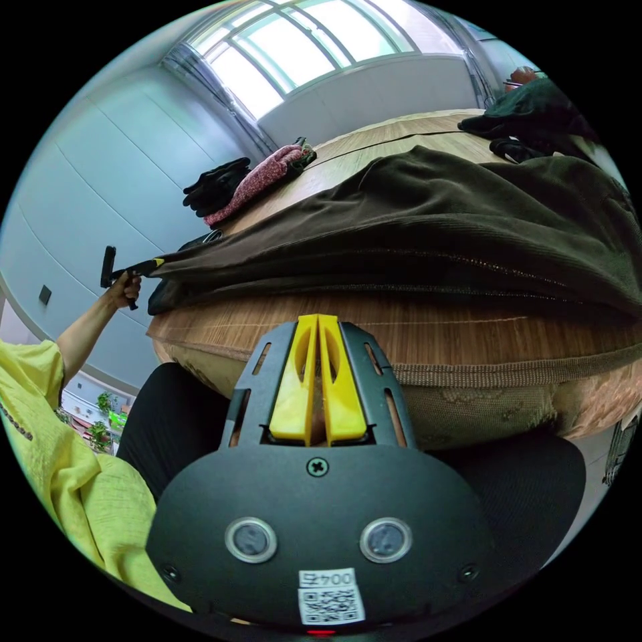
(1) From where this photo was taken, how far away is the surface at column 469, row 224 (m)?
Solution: 0.087m
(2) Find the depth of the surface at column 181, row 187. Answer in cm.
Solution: 103.8cm
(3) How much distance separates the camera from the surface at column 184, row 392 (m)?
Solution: 0.351m
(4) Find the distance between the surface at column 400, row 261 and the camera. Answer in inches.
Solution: 5.4in
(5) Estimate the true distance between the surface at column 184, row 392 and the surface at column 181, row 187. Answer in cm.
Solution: 173.8cm
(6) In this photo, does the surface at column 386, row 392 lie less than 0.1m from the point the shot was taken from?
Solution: Yes
